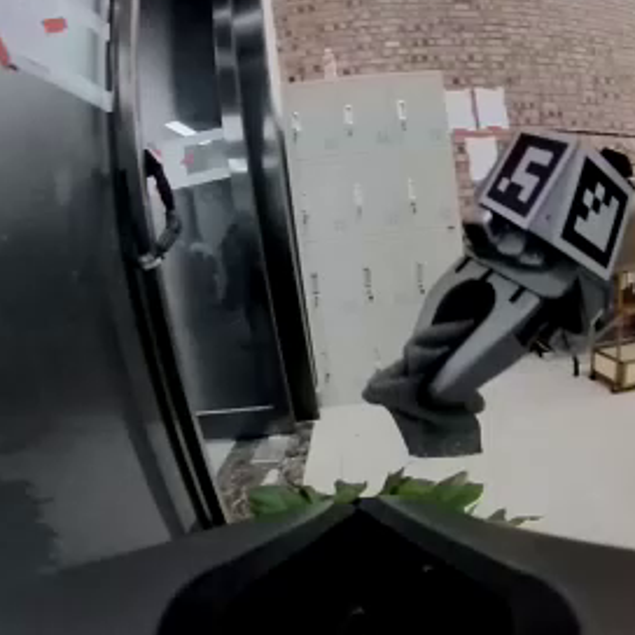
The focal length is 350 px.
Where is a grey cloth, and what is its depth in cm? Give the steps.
Location: (435, 430)
Opposite edges: (416, 331), (428, 457)
Span in pixels = √((428 - 416)² + (457 - 331)²) = 127 px
Actual span ≈ 9.1 cm
Distance from the camera = focal length · actual span / span in pixels = 350 · 9.1 / 127 = 25.1 cm
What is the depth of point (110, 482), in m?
0.591
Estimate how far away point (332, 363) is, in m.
1.841
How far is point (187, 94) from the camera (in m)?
1.373
